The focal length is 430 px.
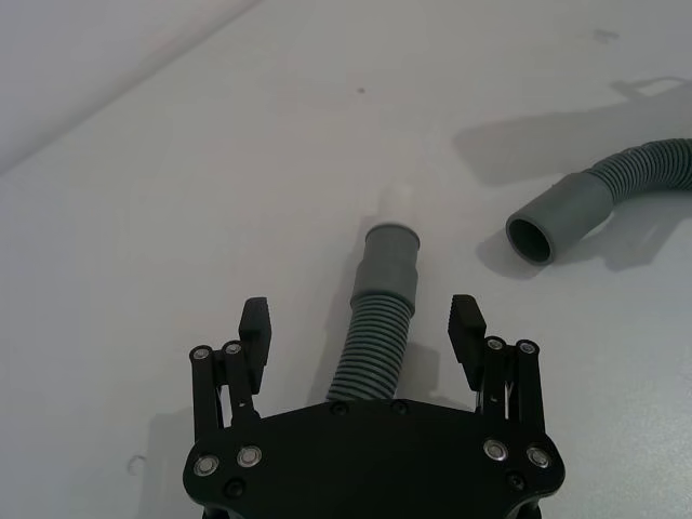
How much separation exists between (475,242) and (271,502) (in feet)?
0.534

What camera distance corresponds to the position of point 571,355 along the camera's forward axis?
17.8 cm

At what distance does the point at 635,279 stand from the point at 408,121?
16.4 centimetres

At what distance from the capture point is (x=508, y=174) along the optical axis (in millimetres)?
253

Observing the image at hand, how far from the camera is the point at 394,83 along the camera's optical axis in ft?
1.042

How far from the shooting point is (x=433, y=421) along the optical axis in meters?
0.105

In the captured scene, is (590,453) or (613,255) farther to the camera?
(613,255)

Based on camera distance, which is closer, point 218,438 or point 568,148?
point 218,438

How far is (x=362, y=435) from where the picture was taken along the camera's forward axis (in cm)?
10.1

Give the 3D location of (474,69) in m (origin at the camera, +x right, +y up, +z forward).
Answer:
(0.102, 0.152, 0.335)

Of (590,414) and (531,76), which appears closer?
(590,414)

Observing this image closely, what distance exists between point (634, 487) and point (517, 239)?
112 millimetres

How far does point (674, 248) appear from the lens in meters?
0.220

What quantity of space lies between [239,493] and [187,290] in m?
0.143

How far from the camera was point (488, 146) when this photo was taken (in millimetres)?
270

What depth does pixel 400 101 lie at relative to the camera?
0.993ft

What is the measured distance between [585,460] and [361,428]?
0.101 metres

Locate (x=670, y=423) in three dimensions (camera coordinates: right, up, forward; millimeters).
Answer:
(125, -62, 162)

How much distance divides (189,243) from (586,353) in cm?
20.1

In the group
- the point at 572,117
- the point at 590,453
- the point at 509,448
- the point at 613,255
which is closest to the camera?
the point at 509,448

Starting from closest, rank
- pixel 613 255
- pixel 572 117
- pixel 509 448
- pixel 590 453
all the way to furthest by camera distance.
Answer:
pixel 509 448, pixel 590 453, pixel 613 255, pixel 572 117

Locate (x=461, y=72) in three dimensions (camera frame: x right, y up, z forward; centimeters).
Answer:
(9.1, 14.7, 33.1)

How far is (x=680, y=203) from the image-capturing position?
242mm
